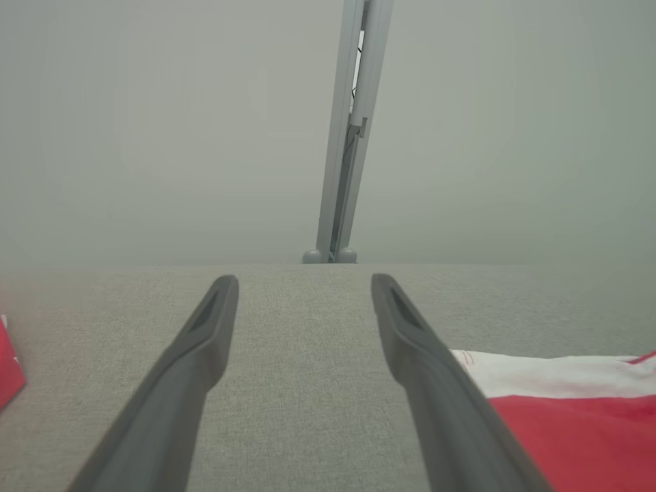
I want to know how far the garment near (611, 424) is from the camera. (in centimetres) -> 21.7 cm
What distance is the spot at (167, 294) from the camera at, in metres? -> 0.318 m
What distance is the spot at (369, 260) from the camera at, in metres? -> 0.760 m
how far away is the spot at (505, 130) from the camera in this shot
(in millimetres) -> 671 mm
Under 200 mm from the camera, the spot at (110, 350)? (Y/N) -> N
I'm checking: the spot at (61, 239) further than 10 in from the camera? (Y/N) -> Y
